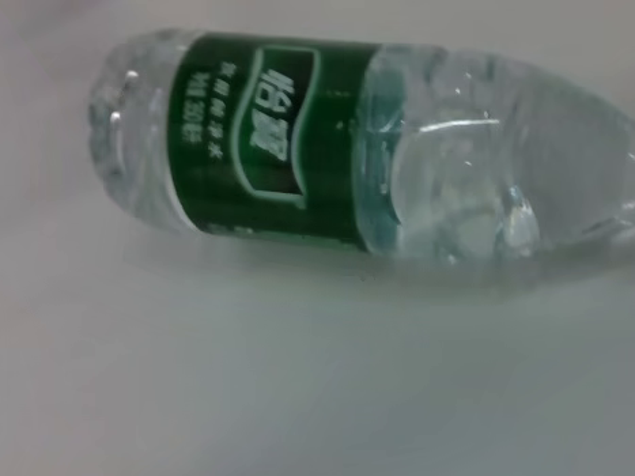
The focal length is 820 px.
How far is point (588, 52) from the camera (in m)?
0.291
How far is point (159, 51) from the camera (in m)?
0.233
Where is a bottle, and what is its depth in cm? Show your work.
Location: (392, 150)
Opposite edges: (400, 257), (416, 47)
Span in pixels = √((416 − 400)² + (257 − 47)²) = 211 px
Physical span ≈ 5.7 cm
Depth = focal length × physical span ÷ span in pixels = 820 × 5.7 ÷ 211 = 22.2 cm
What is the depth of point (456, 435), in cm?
23.5
